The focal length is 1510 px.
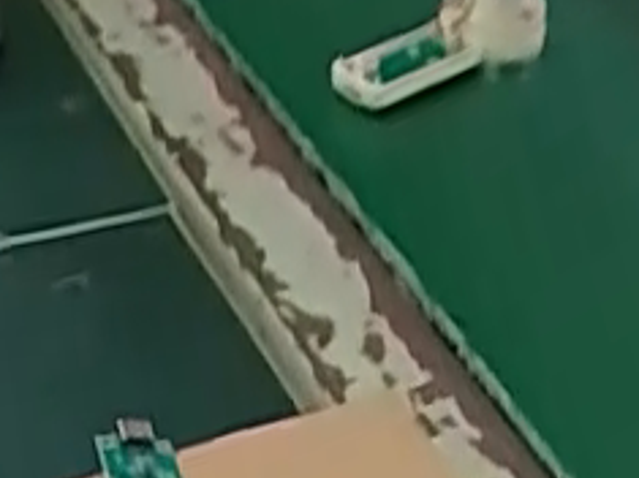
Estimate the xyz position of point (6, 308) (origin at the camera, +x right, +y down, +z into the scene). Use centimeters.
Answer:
(-8.6, 1.9, 42.3)

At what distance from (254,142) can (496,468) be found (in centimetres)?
15.7

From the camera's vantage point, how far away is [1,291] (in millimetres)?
420

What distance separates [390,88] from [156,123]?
86 millimetres

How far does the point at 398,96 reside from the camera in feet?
1.73

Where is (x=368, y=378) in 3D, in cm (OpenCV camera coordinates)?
(1.3, 3.7, 39.7)

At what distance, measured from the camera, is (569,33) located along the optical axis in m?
0.58

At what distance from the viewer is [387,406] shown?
0.39 meters

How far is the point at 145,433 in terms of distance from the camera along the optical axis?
1.194 ft

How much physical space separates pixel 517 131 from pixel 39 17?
189 millimetres

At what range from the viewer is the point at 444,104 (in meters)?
0.55

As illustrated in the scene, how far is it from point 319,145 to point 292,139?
20 mm

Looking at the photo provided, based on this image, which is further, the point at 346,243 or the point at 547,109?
the point at 547,109

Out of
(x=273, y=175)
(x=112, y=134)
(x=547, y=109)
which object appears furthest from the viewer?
(x=547, y=109)

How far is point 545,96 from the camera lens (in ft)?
1.90

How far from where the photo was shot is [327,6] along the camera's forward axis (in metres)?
0.69

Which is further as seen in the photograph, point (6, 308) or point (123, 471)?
point (6, 308)

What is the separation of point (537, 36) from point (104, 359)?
219mm

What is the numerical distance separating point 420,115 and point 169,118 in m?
0.10

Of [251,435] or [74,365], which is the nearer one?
[251,435]

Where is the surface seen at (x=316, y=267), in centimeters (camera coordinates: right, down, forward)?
(-0.1, 0.8, 42.8)

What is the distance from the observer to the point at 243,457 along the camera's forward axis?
0.38 metres

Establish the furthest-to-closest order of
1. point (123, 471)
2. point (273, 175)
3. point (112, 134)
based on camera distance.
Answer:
1. point (112, 134)
2. point (273, 175)
3. point (123, 471)
